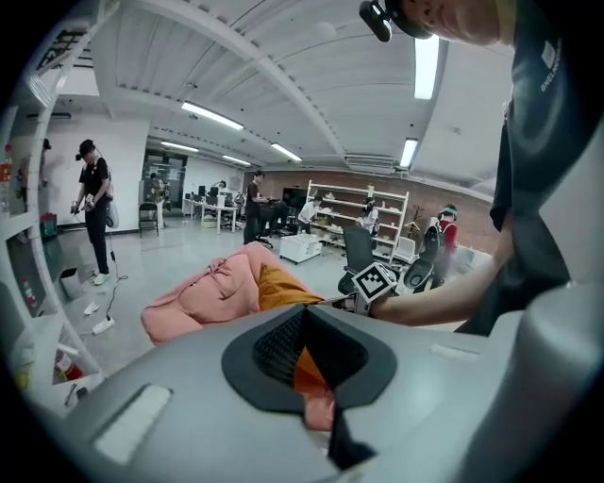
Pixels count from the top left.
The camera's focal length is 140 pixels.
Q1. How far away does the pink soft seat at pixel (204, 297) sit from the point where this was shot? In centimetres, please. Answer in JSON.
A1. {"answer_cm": 33}

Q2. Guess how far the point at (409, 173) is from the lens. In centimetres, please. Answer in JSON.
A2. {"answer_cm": 334}

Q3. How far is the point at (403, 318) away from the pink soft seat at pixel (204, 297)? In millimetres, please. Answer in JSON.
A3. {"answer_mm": 485}

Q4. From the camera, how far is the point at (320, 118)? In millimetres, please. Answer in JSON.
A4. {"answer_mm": 2248}

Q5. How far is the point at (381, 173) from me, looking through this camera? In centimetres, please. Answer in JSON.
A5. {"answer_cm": 388}

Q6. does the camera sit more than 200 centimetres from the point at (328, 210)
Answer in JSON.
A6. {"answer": true}

